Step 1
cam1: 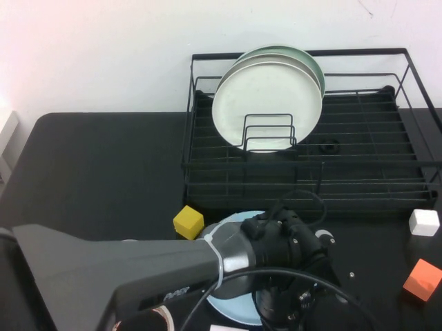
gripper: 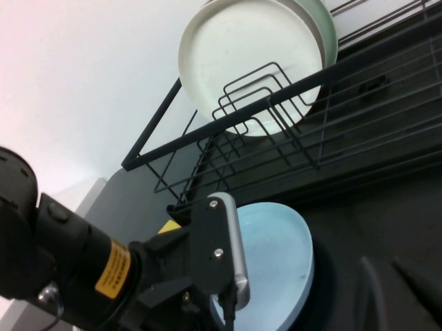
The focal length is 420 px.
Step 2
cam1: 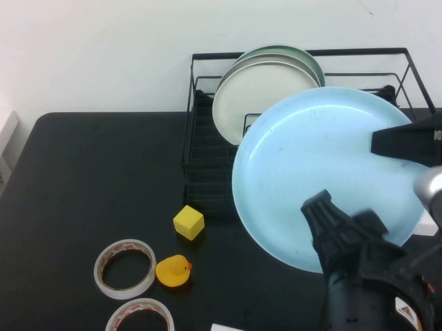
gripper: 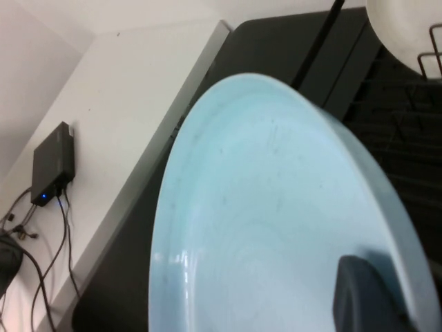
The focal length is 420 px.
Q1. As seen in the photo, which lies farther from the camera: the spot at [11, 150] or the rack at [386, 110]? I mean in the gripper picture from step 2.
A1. the spot at [11, 150]

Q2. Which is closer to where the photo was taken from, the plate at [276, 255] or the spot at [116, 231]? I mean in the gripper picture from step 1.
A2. the plate at [276, 255]

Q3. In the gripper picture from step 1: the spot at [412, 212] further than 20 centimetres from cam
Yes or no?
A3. yes

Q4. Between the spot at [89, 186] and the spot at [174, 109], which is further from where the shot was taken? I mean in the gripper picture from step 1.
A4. the spot at [89, 186]

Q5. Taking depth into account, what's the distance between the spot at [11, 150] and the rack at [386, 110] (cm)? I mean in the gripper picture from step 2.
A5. 128.6 centimetres

